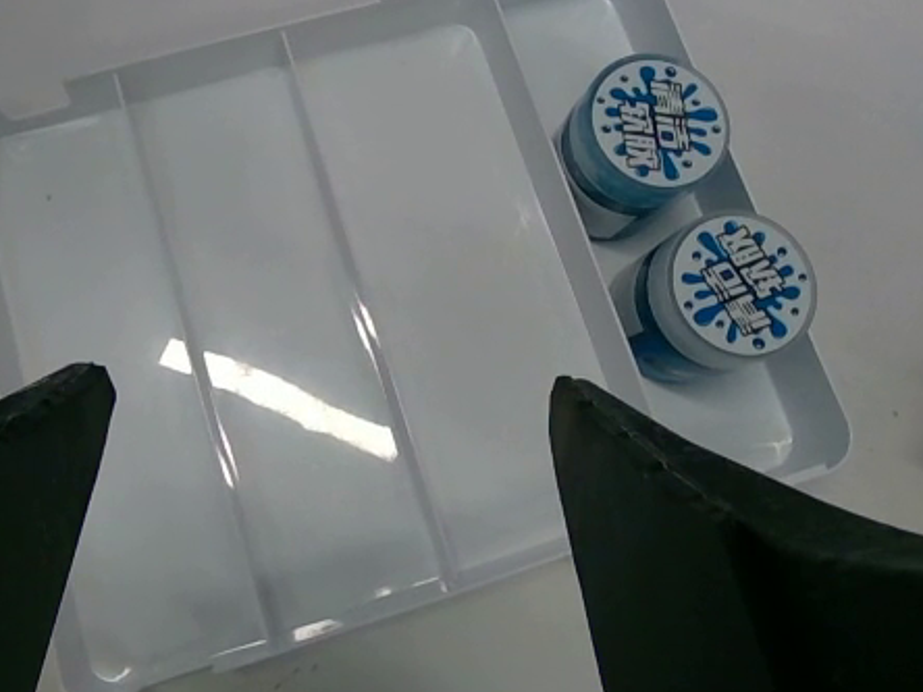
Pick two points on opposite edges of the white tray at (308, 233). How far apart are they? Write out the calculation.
Physical size ~ 27.2 cm
Edge pixels: (284, 29), (465, 586)
Apparent size = sqrt((465 - 284)**2 + (586 - 29)**2) = 586 px
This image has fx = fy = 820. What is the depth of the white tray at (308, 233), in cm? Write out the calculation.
Depth = focal length * physical size / apparent size = 820 * 27.2 / 586 = 38.1 cm
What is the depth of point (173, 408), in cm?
37.2
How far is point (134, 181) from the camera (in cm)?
39.4
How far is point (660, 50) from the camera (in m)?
0.409
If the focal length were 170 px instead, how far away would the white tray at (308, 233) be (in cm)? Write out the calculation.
Depth = focal length * physical size / apparent size = 170 * 27.2 / 586 = 7.9 cm
